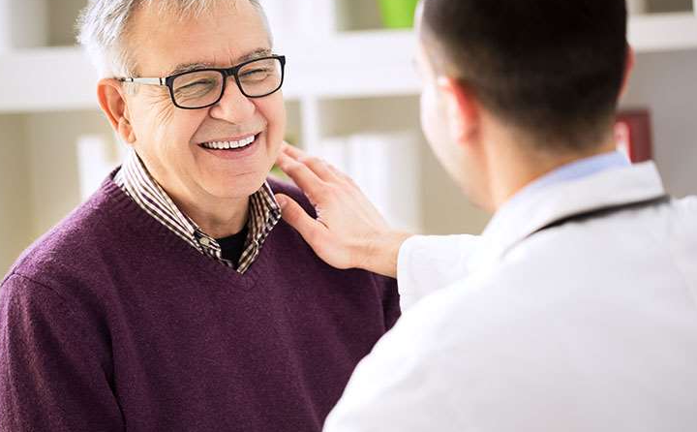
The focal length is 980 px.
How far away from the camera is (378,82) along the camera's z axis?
7.07 ft

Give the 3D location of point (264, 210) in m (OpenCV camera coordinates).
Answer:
(-0.14, -0.01, 1.60)

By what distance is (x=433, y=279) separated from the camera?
58.6 inches

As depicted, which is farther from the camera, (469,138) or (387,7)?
(387,7)

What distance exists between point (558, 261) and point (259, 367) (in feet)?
2.33

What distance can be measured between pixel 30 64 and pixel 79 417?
1181mm

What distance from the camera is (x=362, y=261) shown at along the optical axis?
1.57 metres

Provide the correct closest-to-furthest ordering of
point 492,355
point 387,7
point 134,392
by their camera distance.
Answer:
point 492,355 → point 134,392 → point 387,7

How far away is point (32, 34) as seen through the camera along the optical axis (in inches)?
97.4

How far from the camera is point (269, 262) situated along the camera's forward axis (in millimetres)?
1584

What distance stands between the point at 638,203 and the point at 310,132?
1.30 meters

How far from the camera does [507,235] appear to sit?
0.98m

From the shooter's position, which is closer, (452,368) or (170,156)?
(452,368)

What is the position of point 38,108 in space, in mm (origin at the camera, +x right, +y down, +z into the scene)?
(-720, -248, 2287)

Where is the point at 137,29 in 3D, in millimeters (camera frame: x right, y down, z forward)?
(-306, -271, 1428)

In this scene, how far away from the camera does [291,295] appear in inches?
62.9

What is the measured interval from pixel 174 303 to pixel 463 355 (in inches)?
27.0

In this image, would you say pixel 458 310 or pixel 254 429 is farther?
pixel 254 429

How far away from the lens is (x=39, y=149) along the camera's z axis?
8.66ft

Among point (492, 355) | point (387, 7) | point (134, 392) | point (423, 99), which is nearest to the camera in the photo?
point (492, 355)

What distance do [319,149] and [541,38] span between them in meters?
1.29

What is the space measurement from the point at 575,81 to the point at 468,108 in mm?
110

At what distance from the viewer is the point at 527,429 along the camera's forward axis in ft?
2.89
